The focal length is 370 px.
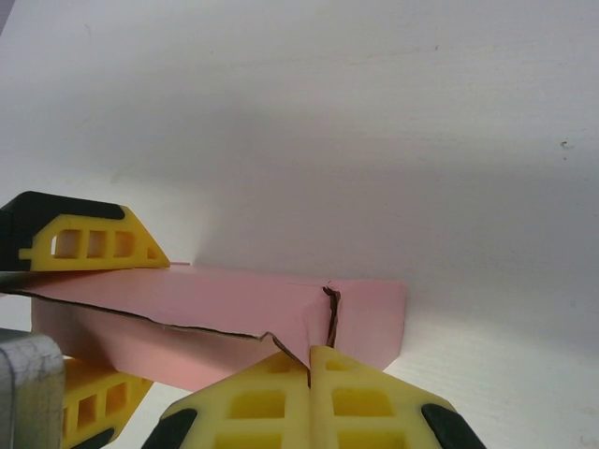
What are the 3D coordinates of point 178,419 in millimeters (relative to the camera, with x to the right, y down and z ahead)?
(-21, 33, 61)

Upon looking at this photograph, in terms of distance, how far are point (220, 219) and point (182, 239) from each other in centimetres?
3.6

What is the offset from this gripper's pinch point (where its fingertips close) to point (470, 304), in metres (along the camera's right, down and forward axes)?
(0.082, 0.004, 0.086)

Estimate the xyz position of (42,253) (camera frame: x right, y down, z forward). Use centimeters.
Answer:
(-8.9, 1.0, 12.5)

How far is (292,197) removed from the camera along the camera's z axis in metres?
0.240

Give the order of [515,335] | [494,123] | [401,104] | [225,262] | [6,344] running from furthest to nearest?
[225,262]
[401,104]
[494,123]
[515,335]
[6,344]

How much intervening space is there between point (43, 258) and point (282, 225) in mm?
137

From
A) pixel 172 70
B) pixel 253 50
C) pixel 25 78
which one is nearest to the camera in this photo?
pixel 253 50

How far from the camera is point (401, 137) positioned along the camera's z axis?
0.218 meters

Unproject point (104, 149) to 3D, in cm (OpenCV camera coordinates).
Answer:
(-18.8, -7.2, 34.7)

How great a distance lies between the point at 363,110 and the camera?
0.234 meters

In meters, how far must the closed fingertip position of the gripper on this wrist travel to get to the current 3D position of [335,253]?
0.126

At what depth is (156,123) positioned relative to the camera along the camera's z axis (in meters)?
0.322

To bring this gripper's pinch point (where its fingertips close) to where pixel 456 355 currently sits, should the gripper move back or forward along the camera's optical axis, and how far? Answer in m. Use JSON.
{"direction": "forward", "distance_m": 0.083}

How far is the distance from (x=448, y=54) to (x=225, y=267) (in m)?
0.194

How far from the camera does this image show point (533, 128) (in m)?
0.187

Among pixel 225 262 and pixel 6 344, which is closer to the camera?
pixel 6 344

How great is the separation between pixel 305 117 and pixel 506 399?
0.199 m

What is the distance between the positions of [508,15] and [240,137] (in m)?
0.186

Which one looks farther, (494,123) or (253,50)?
(253,50)

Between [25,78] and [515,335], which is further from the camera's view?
[25,78]

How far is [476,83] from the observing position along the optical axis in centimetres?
20.6

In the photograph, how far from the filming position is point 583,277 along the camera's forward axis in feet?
0.533

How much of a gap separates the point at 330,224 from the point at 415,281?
0.060 meters

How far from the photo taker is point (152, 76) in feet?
1.128

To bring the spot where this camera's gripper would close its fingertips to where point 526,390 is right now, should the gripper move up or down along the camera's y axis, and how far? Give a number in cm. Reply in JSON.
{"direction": "down", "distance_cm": 3.9}

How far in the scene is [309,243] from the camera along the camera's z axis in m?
0.226
